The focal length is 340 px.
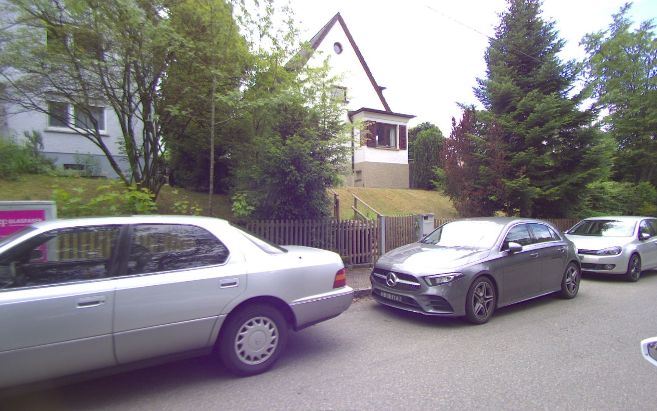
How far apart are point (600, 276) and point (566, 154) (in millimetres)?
5956

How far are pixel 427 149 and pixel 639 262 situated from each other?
11.7 meters

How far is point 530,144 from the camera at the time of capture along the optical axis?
1202 centimetres

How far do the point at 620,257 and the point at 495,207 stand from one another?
657 centimetres

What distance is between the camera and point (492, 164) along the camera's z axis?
1142cm

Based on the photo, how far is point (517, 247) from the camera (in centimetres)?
524

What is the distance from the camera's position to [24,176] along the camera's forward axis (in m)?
9.74

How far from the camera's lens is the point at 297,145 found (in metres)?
6.52

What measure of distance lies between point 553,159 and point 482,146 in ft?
9.50

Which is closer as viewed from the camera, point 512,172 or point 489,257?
point 489,257

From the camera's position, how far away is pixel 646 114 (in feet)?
61.3

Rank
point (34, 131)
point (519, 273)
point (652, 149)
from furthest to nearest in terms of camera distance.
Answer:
point (652, 149) → point (34, 131) → point (519, 273)

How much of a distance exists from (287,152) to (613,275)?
321 inches

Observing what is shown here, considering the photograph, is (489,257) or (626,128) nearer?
(489,257)

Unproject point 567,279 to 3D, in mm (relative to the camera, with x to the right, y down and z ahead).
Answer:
(4316, 1248, 6153)

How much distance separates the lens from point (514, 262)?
514 cm

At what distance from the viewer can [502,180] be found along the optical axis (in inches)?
439

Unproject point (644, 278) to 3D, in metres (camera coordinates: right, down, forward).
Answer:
(7.24, 1.56, 7.78)

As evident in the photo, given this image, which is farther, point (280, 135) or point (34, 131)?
point (34, 131)

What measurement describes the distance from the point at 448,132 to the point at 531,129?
9.30ft

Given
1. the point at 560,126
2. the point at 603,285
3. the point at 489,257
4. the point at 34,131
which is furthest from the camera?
the point at 560,126

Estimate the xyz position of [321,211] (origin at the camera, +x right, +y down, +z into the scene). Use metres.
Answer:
(-0.23, 0.08, 8.06)

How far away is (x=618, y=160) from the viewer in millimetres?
20132
